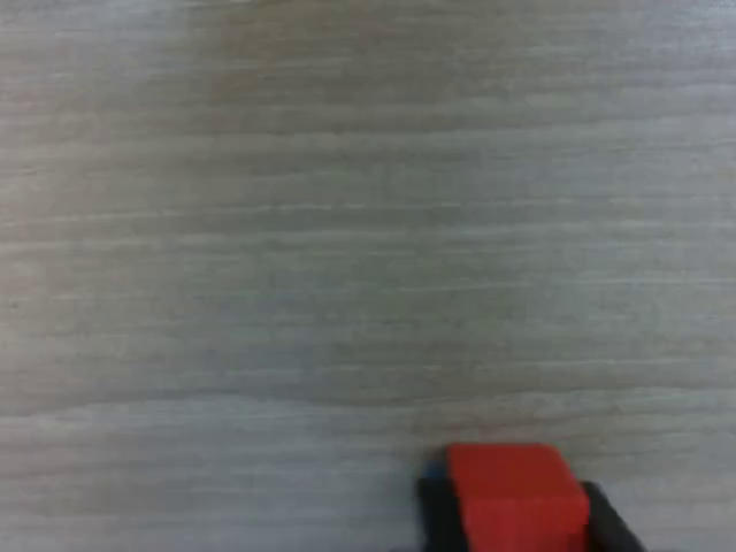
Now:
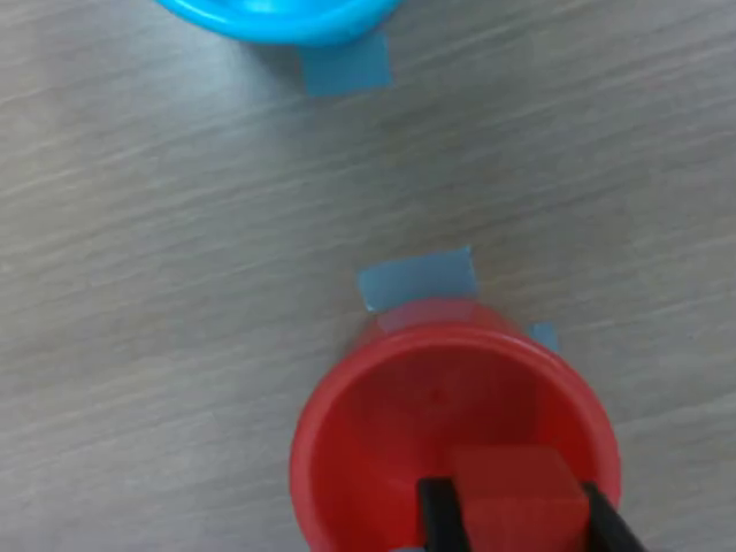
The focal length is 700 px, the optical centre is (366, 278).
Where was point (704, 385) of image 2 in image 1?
[33, 386]
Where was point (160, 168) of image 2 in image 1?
out of view
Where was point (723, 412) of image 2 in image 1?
[62, 435]
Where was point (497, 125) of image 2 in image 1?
out of view
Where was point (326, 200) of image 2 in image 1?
out of view
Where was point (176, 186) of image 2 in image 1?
out of view
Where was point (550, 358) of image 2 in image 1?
out of view
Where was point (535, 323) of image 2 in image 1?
out of view
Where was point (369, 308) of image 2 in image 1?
out of view
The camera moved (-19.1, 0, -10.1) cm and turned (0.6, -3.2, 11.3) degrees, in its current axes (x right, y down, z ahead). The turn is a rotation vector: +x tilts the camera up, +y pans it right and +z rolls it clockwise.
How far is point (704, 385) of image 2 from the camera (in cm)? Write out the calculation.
Match in image 1: (33, 386)
Lens distortion: small
Without the rotation = (33, 386) rotated by (-0.6, 3.2, -11.3) degrees = (106, 449)
Parallax in x = 106 - 704 = -598 px
Pixels from centre = 106 - 366 = -260 px
Depth = (focal length * move right - pixels from centre * move ahead) / parallax = (700 * (-19.1) - (-260) * (-10.1)) / (-598) = (-13370 - 2626) / (-598) = -15996 / (-598) = 26.7 cm
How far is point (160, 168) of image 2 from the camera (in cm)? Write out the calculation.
Match in image 1: out of view, so can't triangulate
Depth by eye ~ 26.7 cm
